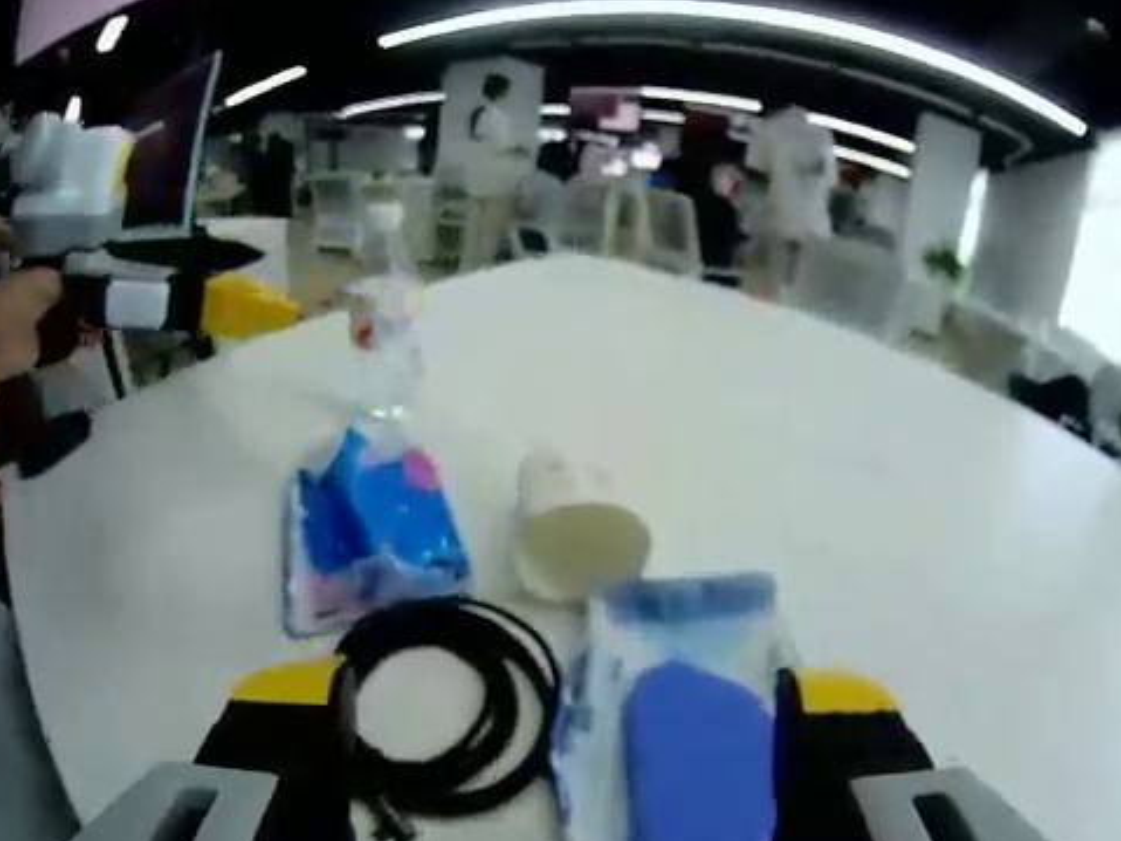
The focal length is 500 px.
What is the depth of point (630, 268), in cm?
101.9
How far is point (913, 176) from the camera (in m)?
3.60
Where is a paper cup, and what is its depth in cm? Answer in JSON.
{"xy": [576, 542], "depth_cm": 24.4}
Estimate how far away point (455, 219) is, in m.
3.62
